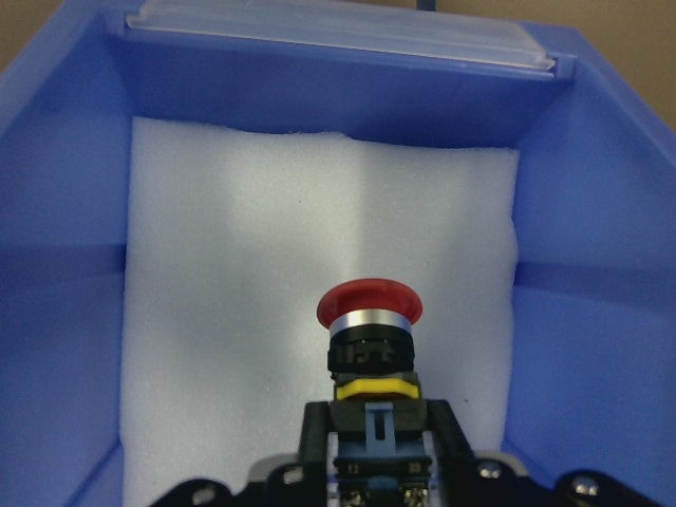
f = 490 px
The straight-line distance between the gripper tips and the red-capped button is 4.6 centimetres.
